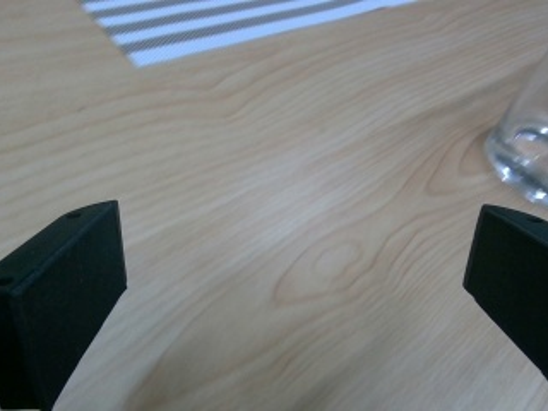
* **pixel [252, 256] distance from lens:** 0.146 m
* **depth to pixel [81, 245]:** 0.073 m
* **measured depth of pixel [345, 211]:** 0.168 m
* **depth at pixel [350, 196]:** 0.174 m
